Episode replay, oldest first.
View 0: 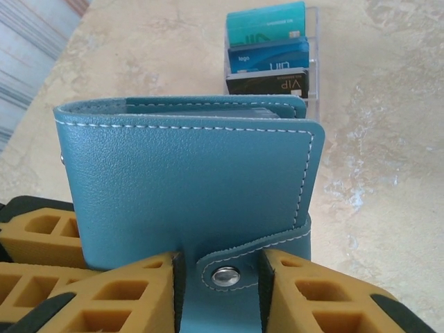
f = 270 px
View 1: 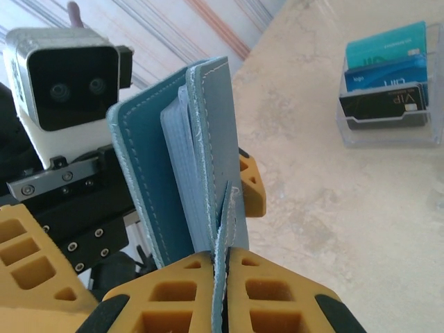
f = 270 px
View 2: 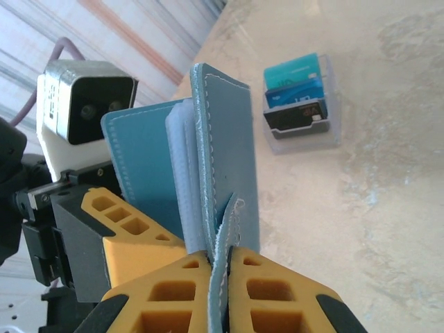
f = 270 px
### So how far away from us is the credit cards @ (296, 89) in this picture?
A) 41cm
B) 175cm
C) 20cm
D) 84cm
A

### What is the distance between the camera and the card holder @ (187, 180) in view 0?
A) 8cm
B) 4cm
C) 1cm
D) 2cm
A

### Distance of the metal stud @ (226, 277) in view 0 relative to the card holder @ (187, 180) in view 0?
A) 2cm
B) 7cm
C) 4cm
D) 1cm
C

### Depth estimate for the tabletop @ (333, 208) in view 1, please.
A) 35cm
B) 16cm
A

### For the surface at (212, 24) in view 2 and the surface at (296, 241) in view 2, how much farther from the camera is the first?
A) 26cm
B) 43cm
B

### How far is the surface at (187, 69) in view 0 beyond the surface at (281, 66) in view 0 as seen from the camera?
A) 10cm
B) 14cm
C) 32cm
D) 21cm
A

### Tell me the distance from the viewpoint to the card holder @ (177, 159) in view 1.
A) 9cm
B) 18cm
A

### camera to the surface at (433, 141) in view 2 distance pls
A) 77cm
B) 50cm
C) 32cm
C

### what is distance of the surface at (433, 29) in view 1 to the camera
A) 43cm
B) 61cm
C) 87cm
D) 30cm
D

